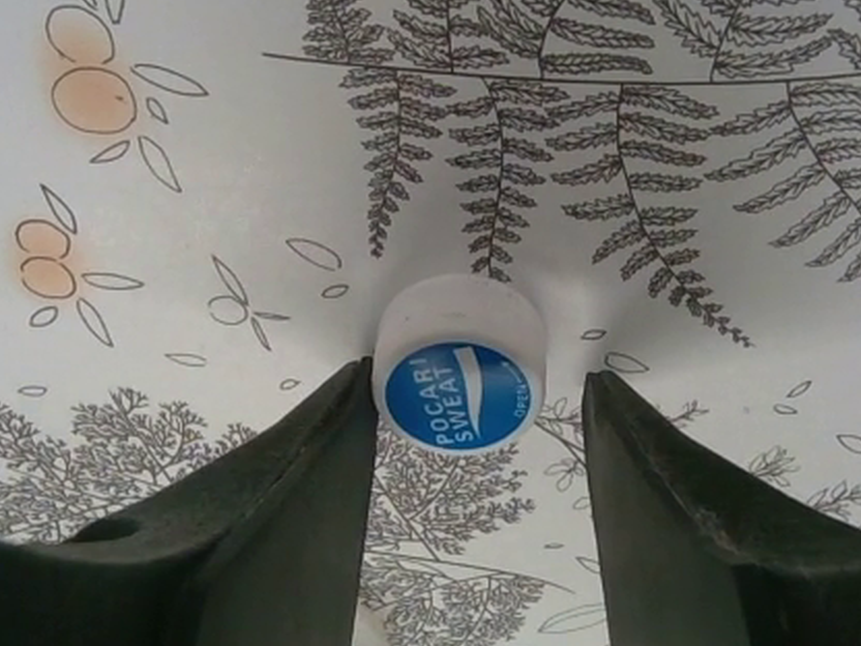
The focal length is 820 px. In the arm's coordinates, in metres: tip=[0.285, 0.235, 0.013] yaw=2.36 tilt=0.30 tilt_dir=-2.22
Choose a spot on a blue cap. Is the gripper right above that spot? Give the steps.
Blue cap: pixel (460, 386)
Where the gripper would land: (478, 382)
Offset right in the image: about -0.002 m
Offset up in the image: about 0.009 m
Image right, in the arm's axes = (cos(yaw), sin(yaw)) = (cos(2.36), sin(2.36)) = (-0.710, 0.704)
Image up, in the arm's axes = (-sin(yaw), cos(yaw)) = (-0.704, -0.710)
Move = offset right * image right + offset up * image up = -0.002 * (-0.710, 0.704) + 0.009 * (-0.704, -0.710) = (-0.005, -0.008) m
Target = tip + move = (0.285, 0.235) + (-0.005, -0.008) = (0.280, 0.227) m
Length of the move = sqrt((-0.005)^2 + (-0.008)^2) = 0.009 m
Lined up (within 0.02 m)? 0.009 < 0.02, so yes
